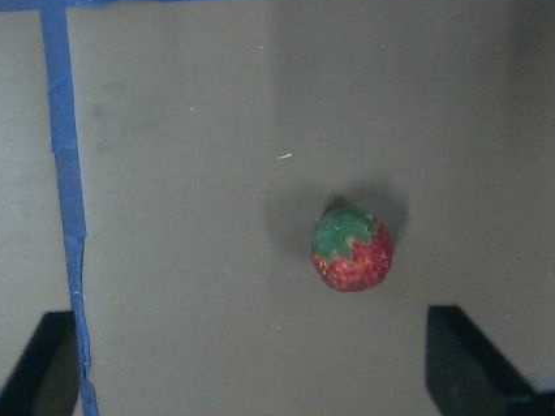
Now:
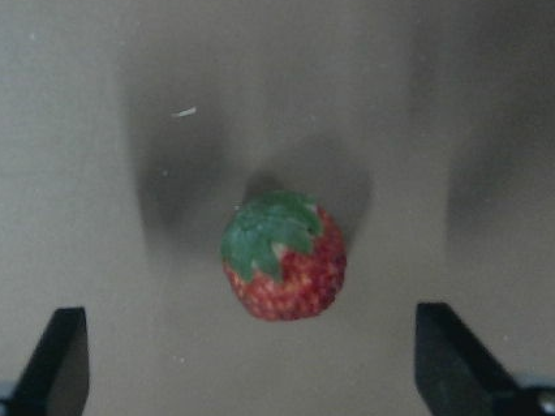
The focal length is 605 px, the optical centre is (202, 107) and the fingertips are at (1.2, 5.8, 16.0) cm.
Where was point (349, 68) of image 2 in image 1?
[391, 127]
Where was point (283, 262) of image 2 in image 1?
[353, 249]
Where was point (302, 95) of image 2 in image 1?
[361, 144]
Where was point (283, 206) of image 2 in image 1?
[351, 215]
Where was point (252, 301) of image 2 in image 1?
[332, 276]
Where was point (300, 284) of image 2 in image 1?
[364, 264]
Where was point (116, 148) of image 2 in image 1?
[241, 179]
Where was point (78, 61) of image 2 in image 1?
[219, 124]
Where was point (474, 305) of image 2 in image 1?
[482, 290]
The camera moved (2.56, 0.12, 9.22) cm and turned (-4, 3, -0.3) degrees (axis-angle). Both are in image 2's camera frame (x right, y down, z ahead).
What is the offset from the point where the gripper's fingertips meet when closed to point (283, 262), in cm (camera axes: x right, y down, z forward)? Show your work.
Same point in image 1: (353, 249)
Lens distortion: small
Corrected for the turn = (353, 249) rotated by (4, -3, 0.3) degrees = (317, 204)
Shift in y = 204 - 262 = -58 px
Pixels from centre = 204 - 107 = 97 px
Depth = (focal length * move down - pixels from centre * move ahead) / shift = (605 * 0.12 - 97 * 9.22) / (-58) = (72.6 - 894.34) / (-58) = -821.74 / (-58) = 14.2 cm
Right of the camera = (x - centre x) * depth / focal length = (283 - 202) * 14.2 / 605 = 1.9 cm
Down from the camera = (y - centre y) * depth / focal length = (262 - 107) * 14.2 / 605 = 3.6 cm
From the fingertips = (right, down, depth) - fingertips = (1.9, 3.6, 14.2) - (1.2, 5.8, 16.0) = (0.7, -2.2, -1.8) cm
Would closing now pinch that exact spot? no
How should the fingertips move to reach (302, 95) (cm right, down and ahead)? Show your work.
Same point in image 1: (361, 144)
Lens distortion: small
Corrected for the turn = (361, 144) rotated by (4, -3, 0.3) degrees = (327, 102)
Shift in x = 327 - 302 = 25 px
Pixels from centre = 327 - 202 = 125 px
Depth = (focal length * move right - pixels from centre * move ahead) / shift = (605 * 2.56 - 125 * 9.22) / 25 = (1548.8 - 1152.5) / 25 = 396.3 / 25 = 15.9 cm
Right of the camera = (x - centre x) * depth / focal length = (302 - 202) * 15.9 / 605 = 2.6 cm
Down from the camera = (y - centre y) * depth / focal length = (95 - 107) * 15.9 / 605 = -0.3 cm
From the fingertips = (right, down, depth) - fingertips = (2.6, -0.3, 15.9) - (1.2, 5.8, 16.0) = (1.4, -6.1, -0.1) cm
Would closing now pinch that exact spot? no
